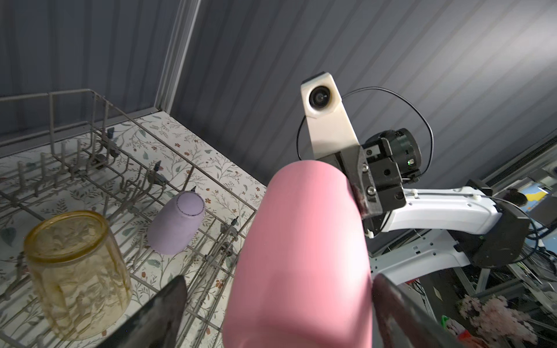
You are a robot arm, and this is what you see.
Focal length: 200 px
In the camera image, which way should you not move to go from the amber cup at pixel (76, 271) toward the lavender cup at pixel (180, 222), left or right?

left

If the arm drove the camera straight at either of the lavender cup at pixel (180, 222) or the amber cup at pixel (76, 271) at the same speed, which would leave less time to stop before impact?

the amber cup

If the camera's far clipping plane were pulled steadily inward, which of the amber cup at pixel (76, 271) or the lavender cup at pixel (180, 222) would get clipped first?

the lavender cup

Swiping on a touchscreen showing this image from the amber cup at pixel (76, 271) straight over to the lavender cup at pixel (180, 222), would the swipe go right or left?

right

